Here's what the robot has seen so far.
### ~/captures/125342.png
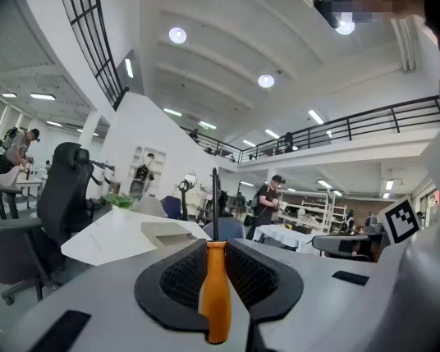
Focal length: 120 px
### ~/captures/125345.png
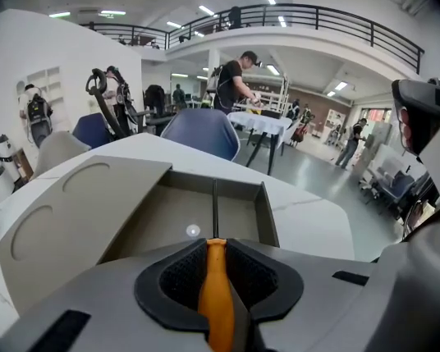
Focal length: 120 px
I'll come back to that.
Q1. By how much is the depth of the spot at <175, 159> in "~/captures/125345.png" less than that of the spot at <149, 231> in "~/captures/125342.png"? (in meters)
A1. 0.23 meters

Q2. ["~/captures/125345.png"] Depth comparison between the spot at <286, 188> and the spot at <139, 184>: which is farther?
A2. the spot at <286, 188>

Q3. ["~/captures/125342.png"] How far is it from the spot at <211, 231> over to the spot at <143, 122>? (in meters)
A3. 3.75 meters

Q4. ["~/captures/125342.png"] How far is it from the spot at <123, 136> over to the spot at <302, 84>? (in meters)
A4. 6.61 meters

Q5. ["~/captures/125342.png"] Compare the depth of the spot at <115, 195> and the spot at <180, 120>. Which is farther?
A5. the spot at <180, 120>

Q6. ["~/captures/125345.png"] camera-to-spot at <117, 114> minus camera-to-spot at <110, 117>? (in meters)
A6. 1.14 meters

